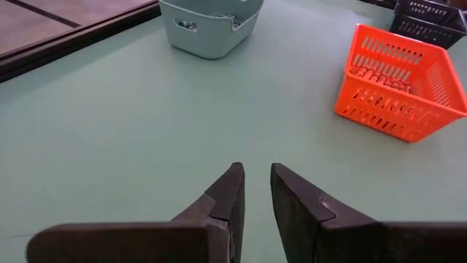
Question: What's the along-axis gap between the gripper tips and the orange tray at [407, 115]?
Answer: The orange tray at [407, 115] is 13.0 cm ahead.

